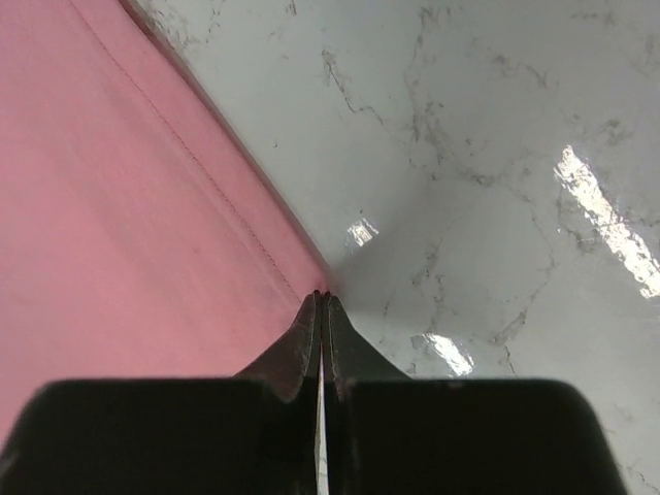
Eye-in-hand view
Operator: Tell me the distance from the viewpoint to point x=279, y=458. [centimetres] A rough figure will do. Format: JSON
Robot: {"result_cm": 5}
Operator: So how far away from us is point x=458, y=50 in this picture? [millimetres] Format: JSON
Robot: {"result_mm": 111}
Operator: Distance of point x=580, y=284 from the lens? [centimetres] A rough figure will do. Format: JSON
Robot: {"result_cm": 12}
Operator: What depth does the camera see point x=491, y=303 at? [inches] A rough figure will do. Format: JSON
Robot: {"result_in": 5}
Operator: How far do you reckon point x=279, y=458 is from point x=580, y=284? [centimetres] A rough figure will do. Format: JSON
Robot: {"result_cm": 11}
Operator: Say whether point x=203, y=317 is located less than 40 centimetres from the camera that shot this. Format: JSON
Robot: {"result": true}
